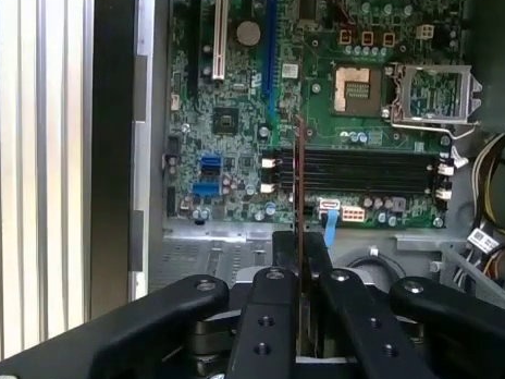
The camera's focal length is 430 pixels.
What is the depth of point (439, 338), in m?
0.101
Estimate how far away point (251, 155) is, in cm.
37.0
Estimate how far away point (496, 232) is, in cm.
37.9
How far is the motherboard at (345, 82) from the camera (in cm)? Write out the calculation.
True span ≈ 24.3 cm
Edges: (170, 75), (465, 87)
Apparent span = √((465 − 170)² + (87 − 75)²) = 295 px
Distance = focal length × true span ÷ apparent span = 430 × 24.3 ÷ 295 = 35.4 cm
